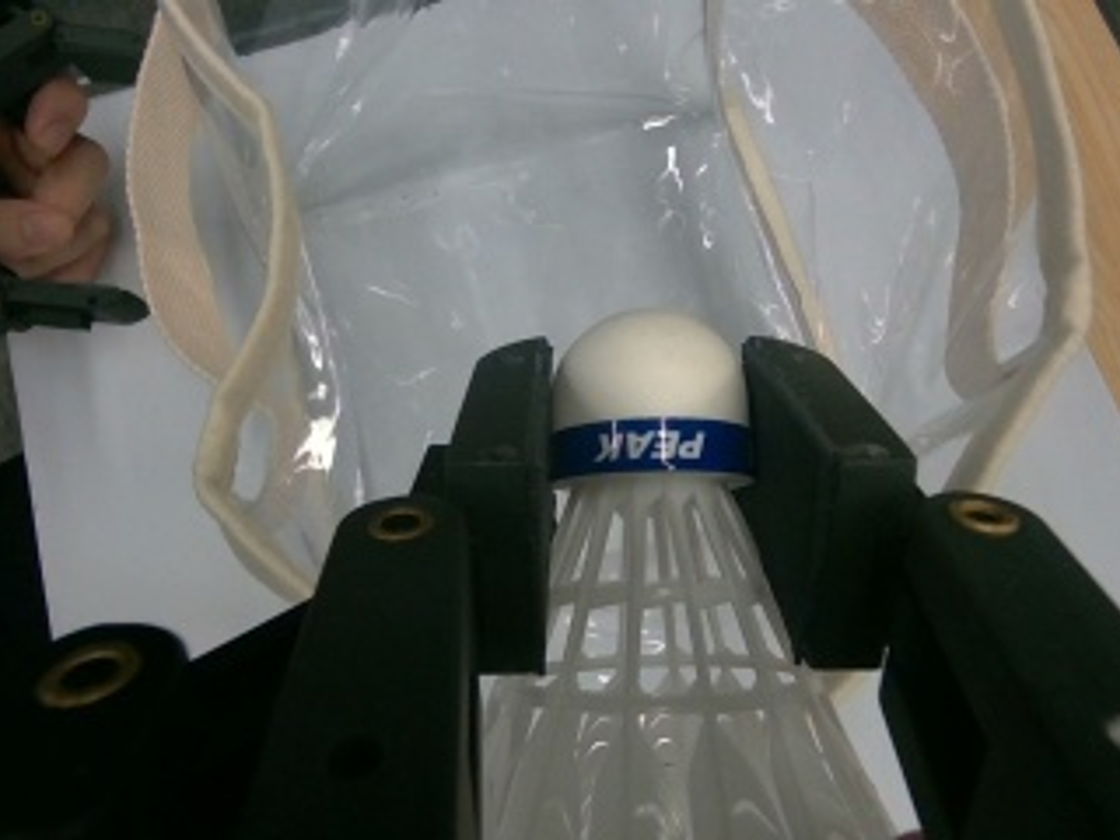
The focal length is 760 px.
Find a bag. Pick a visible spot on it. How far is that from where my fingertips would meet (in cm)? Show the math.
Where the fingertips would meet: pixel (653, 478), depth ≈ 11.2 cm
Bag: pixel (474, 173), depth ≈ 38.0 cm
Ahead = object depth - fingertip depth = 38.0 - 11.2 = 26.8 cm
Right of the fingertips ≈ -6.8 cm
Down from the fingertips ≈ -13.3 cm
Total distance = √(ahead² + right² + down²) = √(26.8² + (-6.8)² + (-13.3)²) = 30.7 cm
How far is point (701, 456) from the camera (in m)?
0.097
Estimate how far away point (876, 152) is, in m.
0.371
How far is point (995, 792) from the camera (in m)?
0.060
